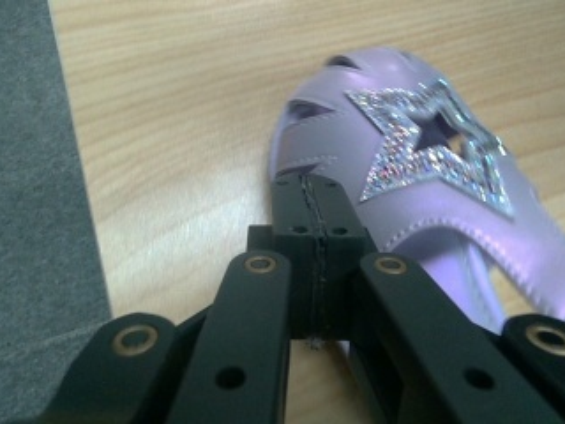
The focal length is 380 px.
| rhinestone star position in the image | (433, 143) |
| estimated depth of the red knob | not in view |
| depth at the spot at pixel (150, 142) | 13.9cm |
